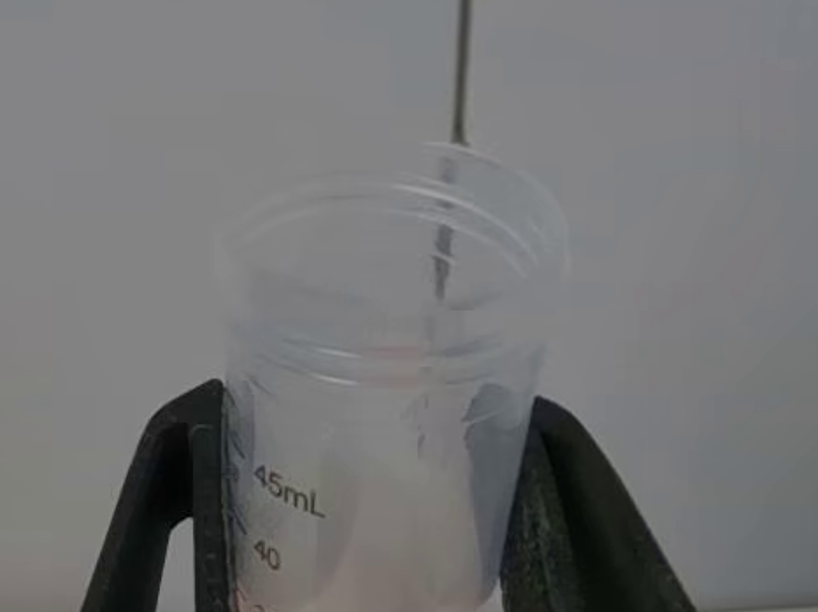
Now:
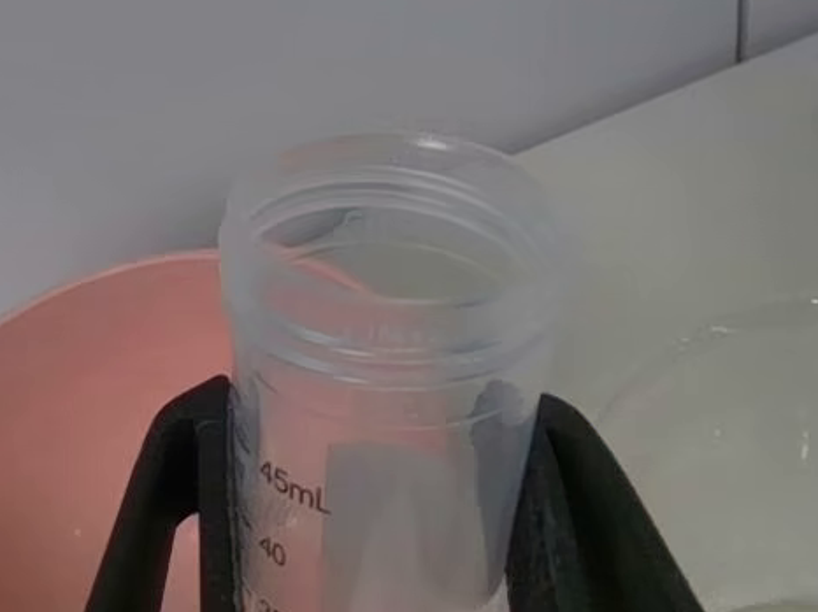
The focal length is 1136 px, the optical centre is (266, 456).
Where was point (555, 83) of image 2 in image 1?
hidden
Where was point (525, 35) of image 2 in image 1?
hidden
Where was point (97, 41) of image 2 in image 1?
out of view
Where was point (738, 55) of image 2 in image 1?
out of view
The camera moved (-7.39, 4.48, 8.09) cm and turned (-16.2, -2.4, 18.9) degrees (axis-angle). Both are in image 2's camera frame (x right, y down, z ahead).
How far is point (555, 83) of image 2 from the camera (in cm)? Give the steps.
Same point in image 1: hidden, so can't triangulate
Estimated depth ≈ 35.8 cm
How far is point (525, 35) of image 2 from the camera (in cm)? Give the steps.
Same point in image 1: hidden, so can't triangulate
Estimated depth ≈ 34.1 cm
